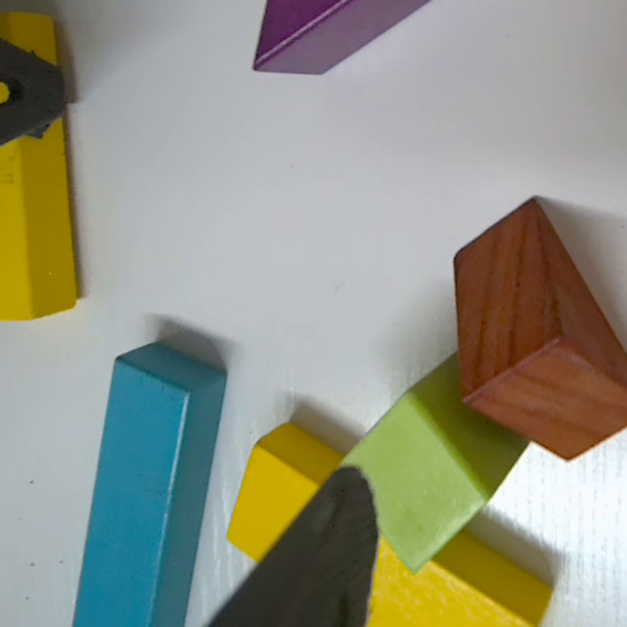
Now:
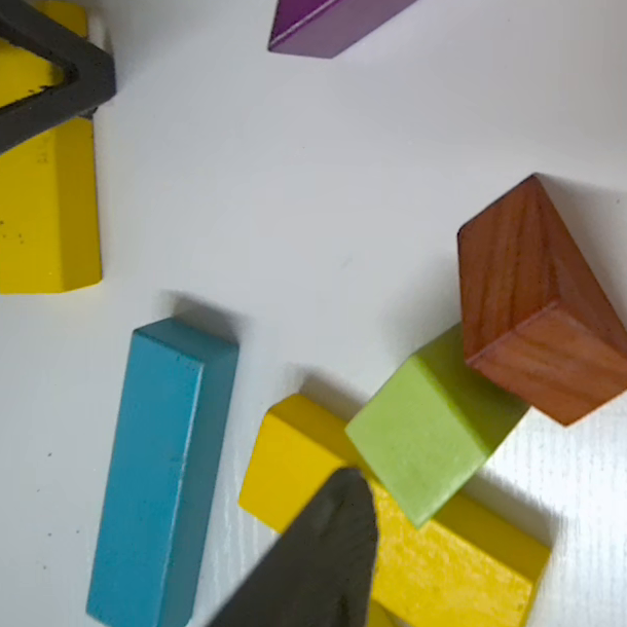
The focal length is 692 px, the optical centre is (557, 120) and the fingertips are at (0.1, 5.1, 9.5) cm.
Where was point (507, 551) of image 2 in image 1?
[506, 593]
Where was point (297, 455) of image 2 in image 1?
[287, 489]
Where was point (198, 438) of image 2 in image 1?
[185, 468]
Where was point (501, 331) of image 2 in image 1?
[500, 368]
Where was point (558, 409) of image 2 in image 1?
[560, 444]
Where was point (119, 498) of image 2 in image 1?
[103, 529]
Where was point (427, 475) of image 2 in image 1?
[423, 517]
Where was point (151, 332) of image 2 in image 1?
[134, 359]
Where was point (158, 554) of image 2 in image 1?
[144, 588]
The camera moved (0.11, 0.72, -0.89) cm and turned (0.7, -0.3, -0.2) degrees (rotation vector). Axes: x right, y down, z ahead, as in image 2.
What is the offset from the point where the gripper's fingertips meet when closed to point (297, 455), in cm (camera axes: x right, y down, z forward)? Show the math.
Same point in image 1: (287, 489)
Lens distortion: small
Corrected for the turn = (287, 489) rotated by (-0.7, 0.3, 0.2) degrees = (288, 498)
Disparity in y = 498 - 455 = 43 px
Pixels from centre = 498 - 120 = 378 px
Depth = (focal length · move down - pixels from centre · move ahead) / disparity = (692 · 0.72 - 378 · (-0.89)) / 43 = (498.24 - (-336.42)) / 43 = 834.66 / 43 = 19.4 cm
Right of the camera ≈ -7.3 cm
Down from the camera ≈ 8.8 cm
From the fingertips = (right, down, depth) - fingertips = (-7.3, 8.8, 19.4) - (0.1, 5.1, 9.5) = (-7.4, 3.7, 9.9) cm
Between the fingers? no
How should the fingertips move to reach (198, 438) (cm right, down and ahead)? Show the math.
Same point in image 1: (185, 468)
Lens distortion: small
Corrected for the turn = (185, 468) rotated by (-0.7, 0.3, 0.2) degrees = (186, 476)
Disparity in y = 476 - 438 = 38 px
Pixels from centre = 476 - 120 = 356 px
Depth = (focal length · move down - pixels from centre · move ahead) / disparity = (692 · 0.72 - 356 · (-0.89)) / 38 = (498.24 - (-316.84)) / 38 = 815.08 / 38 = 21.4 cm
Right of the camera ≈ -11.1 cm
Down from the camera ≈ 9.2 cm
From the fingertips = (right, down, depth) - fingertips = (-11.1, 9.2, 21.4) - (0.1, 5.1, 9.5) = (-11.2, 4.1, 11.9) cm
Between the fingers? no
